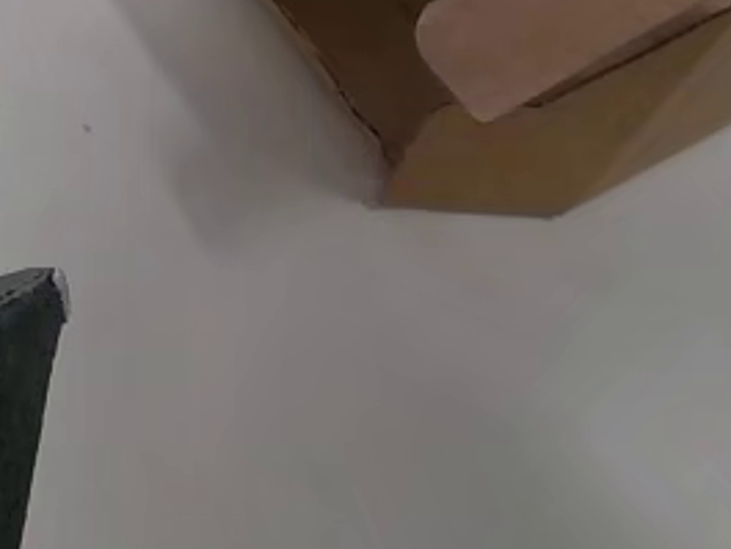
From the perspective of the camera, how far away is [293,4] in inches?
8.70

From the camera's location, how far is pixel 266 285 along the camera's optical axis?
0.620 feet

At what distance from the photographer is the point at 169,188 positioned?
19.2cm

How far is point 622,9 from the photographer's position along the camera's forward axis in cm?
17.5

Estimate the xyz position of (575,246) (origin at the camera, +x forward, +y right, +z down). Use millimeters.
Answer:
(222, 42, -6)

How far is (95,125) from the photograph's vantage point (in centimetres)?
19.3

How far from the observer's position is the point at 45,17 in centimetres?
20.2

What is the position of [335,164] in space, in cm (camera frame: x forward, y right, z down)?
(20.9, -0.6, -2.2)

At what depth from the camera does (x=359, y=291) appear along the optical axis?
196 mm

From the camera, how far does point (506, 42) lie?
171 millimetres

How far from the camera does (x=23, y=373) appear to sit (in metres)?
0.089

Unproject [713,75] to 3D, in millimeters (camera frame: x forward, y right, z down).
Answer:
(209, 67, -38)
